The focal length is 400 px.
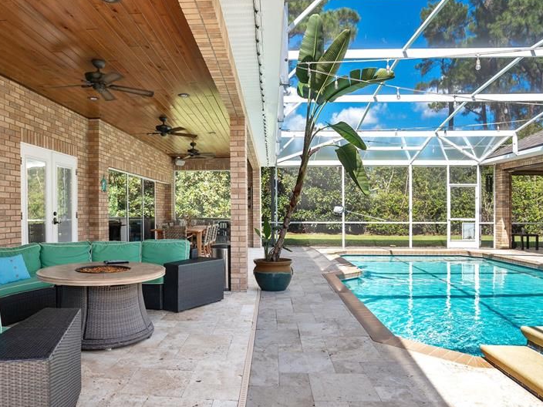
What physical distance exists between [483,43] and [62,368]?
24.1 feet

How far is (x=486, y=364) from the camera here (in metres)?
3.31

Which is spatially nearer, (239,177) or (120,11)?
(120,11)

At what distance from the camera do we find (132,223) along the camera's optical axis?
9.74 meters

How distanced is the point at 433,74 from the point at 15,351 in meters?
8.29

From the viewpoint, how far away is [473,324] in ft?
18.0

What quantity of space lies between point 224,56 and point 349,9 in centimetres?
295

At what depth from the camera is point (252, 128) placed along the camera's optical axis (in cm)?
782

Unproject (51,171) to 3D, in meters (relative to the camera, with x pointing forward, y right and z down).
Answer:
(6.12, -3.54, -0.51)

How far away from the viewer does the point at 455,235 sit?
43.9ft

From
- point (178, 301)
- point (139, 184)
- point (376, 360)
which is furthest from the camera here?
point (139, 184)

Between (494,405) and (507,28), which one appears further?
(507,28)

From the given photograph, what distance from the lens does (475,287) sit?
25.6 ft

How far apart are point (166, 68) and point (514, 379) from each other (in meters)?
4.74

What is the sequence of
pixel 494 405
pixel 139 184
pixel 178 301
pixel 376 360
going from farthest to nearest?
pixel 139 184
pixel 178 301
pixel 376 360
pixel 494 405

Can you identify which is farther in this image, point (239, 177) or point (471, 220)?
point (471, 220)

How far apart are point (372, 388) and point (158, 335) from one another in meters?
2.10

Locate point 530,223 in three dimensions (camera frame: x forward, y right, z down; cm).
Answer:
(1423, 876, 73)

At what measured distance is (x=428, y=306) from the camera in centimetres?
639

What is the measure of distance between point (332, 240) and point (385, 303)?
7.42 m

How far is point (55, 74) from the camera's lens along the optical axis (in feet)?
16.4

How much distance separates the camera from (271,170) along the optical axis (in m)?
14.0

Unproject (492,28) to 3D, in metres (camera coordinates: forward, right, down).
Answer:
(6.41, 3.32, -2.64)
